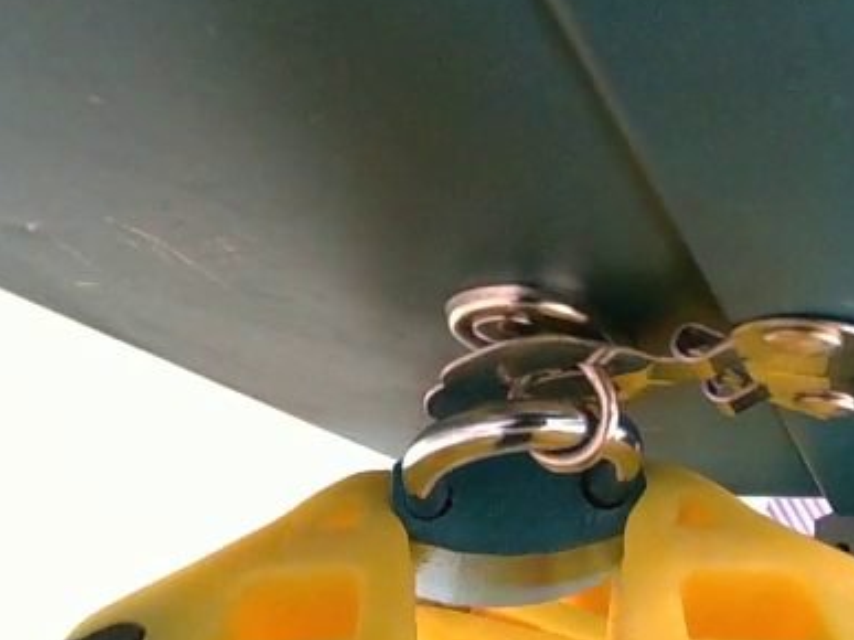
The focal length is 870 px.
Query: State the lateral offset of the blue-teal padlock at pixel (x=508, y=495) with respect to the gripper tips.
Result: Left by 0.001 metres
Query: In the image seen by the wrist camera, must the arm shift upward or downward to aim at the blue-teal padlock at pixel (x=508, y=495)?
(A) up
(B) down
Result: A
